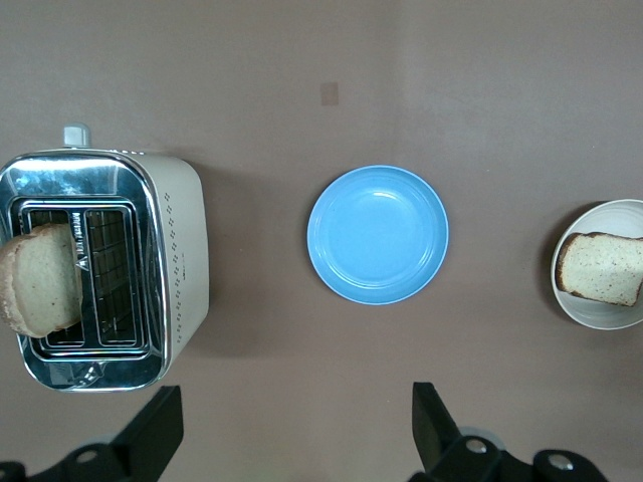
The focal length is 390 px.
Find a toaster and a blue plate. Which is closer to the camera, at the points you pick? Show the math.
Toaster: at (131, 206), depth ≈ 36.8 cm
Blue plate: at (378, 225), depth ≈ 55.8 cm
Depths: 36.8 < 55.8
Closer: toaster
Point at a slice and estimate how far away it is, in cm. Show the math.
Pixel: (599, 265)
Edge pixels: (595, 301), (604, 233)
Size in the image = √((604 - 595)² + (301 - 233)²) = 69 px
Real size ≈ 10.2 cm
Depth = focal length × real size / size in the image = 390 × 10.2 / 69 = 57.7 cm
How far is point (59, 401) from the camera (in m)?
0.599
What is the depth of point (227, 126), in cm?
53.0
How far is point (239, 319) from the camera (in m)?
0.584
